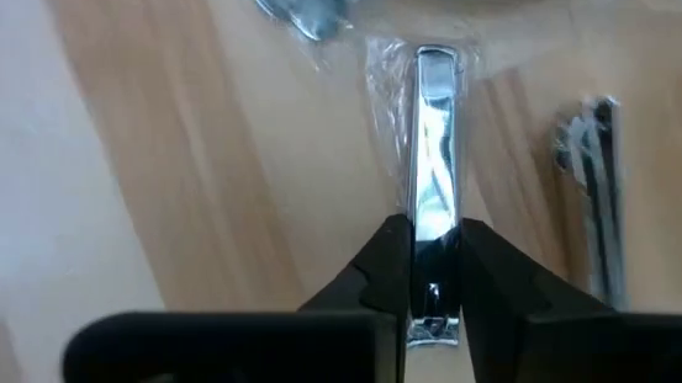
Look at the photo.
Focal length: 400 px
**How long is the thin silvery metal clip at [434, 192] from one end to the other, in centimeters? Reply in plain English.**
Based on the photo, the length of the thin silvery metal clip at [434, 192] is estimated at 7.2 cm.

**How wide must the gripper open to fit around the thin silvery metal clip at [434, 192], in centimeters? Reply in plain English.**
The width of the thin silvery metal clip at [434, 192] is 1.2 cm.

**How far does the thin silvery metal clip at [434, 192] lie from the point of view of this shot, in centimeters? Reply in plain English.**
The distance between the lens and the thin silvery metal clip at [434, 192] is 9.7 cm.

